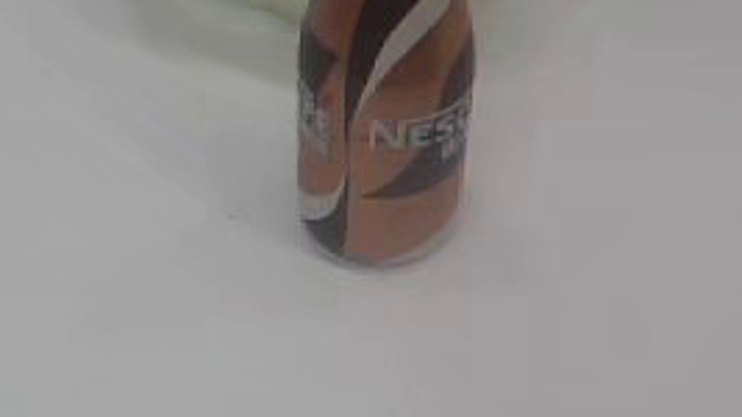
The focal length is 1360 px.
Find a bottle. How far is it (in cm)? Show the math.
Location: (387, 56)
Opposite edges: (310, 11), (468, 15)
Size in the image = √((468 - 310)² + (15 - 11)²) = 158 px
Actual size ≈ 4.8 cm
Distance from the camera = focal length × actual size / size in the image = 1360 × 4.8 / 158 = 41.3 cm
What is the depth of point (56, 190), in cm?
49.4
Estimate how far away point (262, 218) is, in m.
0.49
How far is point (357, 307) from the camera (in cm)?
46.7
